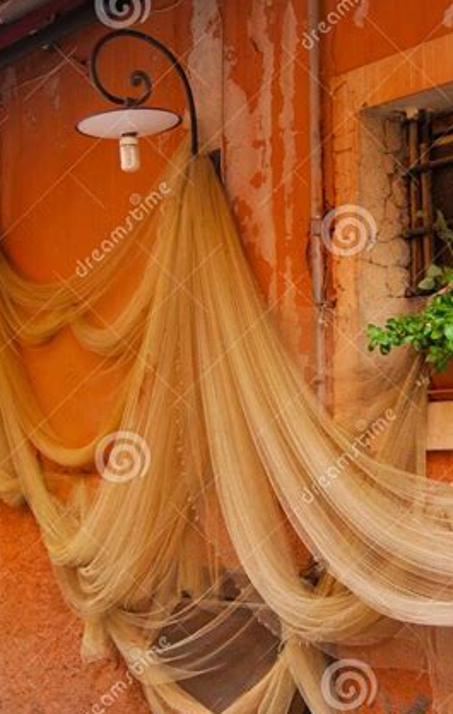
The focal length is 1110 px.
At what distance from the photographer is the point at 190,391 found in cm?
473

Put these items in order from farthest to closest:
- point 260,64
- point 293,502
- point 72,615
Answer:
point 72,615 → point 260,64 → point 293,502

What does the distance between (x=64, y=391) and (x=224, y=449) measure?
1898 mm

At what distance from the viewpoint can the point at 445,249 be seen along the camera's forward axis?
4.27 meters

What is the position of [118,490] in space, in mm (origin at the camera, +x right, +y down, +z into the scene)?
(-500, 619, 5146)

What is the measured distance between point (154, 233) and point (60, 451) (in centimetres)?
137

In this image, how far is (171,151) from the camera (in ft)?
17.5

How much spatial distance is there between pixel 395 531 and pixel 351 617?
445mm

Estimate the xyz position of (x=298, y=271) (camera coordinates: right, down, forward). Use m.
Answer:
(0.30, -0.35, 4.58)

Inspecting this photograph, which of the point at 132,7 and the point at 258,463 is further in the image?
the point at 132,7

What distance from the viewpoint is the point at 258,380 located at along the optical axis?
437 cm

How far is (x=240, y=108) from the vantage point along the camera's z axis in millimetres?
4966

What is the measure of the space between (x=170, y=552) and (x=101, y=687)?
1172mm

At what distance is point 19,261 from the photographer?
6.72 metres

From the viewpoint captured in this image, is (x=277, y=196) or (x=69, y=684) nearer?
(x=277, y=196)

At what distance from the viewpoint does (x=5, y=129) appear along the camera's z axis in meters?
7.00

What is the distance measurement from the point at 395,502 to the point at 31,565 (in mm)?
3197

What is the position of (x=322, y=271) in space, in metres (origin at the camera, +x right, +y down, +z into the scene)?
(0.38, -0.34, 4.45)

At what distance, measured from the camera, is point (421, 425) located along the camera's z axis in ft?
12.8

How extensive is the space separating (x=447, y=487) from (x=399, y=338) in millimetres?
572

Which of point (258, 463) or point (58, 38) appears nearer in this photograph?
point (258, 463)

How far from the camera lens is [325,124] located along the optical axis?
453 cm

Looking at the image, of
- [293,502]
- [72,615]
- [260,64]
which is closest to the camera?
[293,502]
